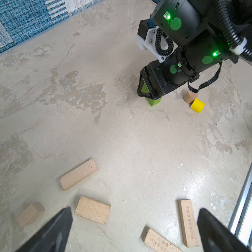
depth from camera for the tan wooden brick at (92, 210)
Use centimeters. 26.0 centimeters.
